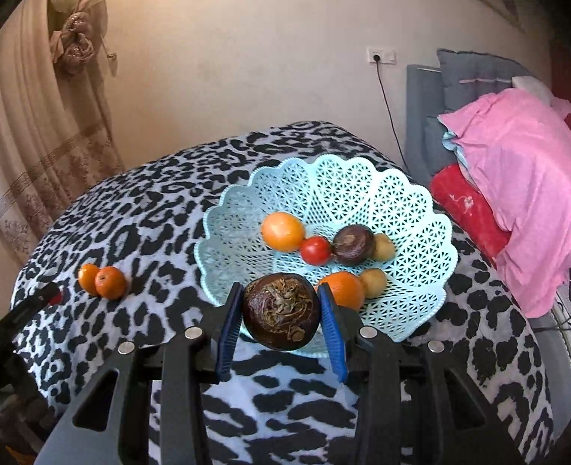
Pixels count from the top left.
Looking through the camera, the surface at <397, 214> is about 8.7 inches away.
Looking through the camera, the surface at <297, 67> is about 36.1 inches away.
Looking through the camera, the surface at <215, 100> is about 38.1 inches away.
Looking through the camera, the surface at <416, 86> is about 36.3 inches away.
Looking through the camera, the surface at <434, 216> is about 7.0 inches away.
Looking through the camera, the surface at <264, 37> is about 31.4 inches away.
